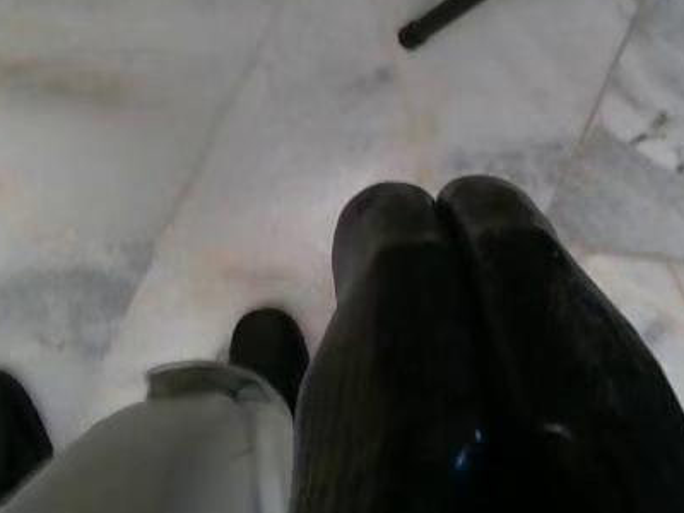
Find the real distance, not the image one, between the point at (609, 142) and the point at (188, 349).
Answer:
~17.4 inches
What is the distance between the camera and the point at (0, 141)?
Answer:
~25.8 inches
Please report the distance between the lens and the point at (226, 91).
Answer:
~25.5 inches
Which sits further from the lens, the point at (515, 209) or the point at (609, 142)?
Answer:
the point at (609, 142)
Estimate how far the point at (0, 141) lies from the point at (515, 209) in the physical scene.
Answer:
~26.7 inches
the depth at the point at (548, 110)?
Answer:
~25.5 inches
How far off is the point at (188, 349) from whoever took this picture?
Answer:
~25.8 inches
